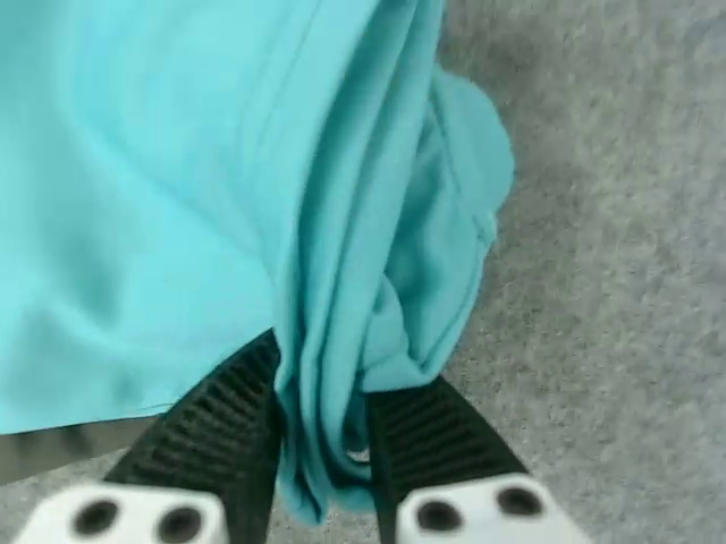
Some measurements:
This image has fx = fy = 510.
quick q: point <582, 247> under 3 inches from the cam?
No.

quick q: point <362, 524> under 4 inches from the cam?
No.

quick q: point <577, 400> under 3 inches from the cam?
No.

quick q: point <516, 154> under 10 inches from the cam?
Yes.

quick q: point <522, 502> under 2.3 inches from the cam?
No.

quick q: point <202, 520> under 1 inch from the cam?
No.

